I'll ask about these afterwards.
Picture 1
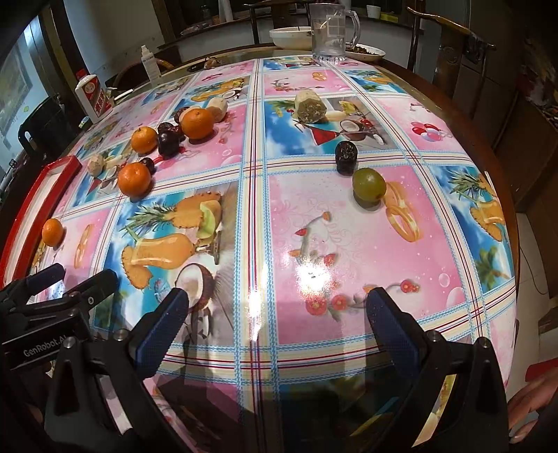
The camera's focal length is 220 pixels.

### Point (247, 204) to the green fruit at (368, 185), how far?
roughly 8.8 centimeters

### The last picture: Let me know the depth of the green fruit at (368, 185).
Depth: 13.4 centimeters.

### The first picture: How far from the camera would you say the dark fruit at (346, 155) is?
The camera is 15.4 centimeters from the dark fruit at (346, 155).

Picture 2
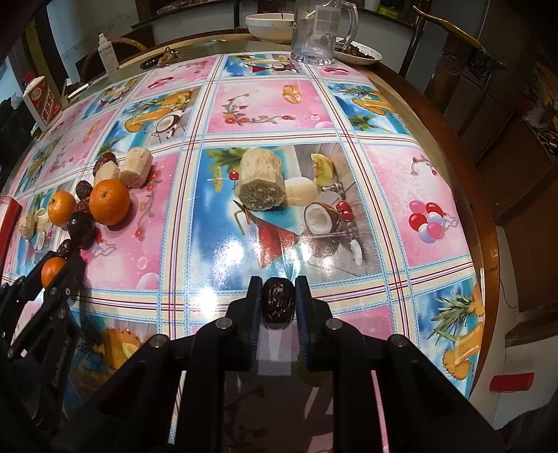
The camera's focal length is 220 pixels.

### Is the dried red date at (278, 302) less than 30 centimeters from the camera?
yes

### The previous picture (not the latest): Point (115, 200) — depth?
It's about 18.5 centimeters away.

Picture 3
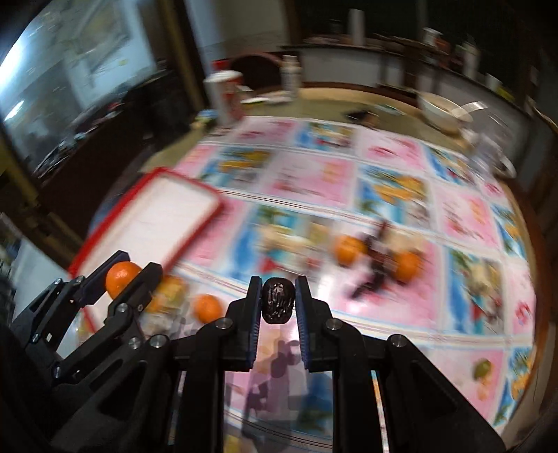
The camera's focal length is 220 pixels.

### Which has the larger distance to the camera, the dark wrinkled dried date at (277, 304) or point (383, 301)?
Point (383, 301) is further.

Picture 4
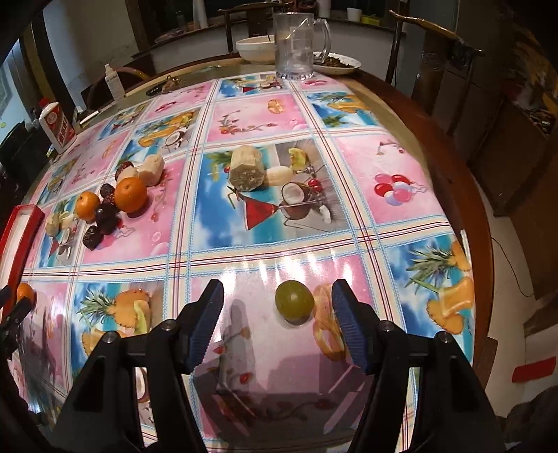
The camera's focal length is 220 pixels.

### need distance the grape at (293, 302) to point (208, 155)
It comes to 18.6 centimeters.

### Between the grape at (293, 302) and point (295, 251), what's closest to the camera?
The grape at (293, 302), by the look of it.

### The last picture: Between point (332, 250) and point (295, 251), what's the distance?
Looks like 2.8 centimeters.

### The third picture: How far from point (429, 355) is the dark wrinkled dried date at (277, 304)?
Close to 20.9 centimeters.

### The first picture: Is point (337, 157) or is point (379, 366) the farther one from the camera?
Point (337, 157) is the more distant one.

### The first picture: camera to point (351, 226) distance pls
The camera is 13.7 centimeters from point (351, 226).

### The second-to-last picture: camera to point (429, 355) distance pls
16.5 centimeters from the camera.

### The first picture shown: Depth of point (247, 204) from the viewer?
Maybe 15.6 centimeters.

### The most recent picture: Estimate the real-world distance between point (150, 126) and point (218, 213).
I get 25.8 centimeters.

